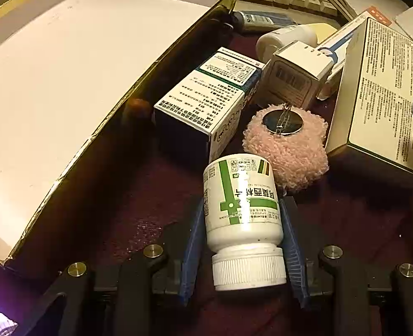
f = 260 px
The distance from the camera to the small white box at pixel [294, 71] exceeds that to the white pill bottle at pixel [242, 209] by 1.5 inches.
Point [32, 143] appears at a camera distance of 5.8 inches.
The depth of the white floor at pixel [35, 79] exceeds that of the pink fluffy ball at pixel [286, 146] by 1.9 inches.
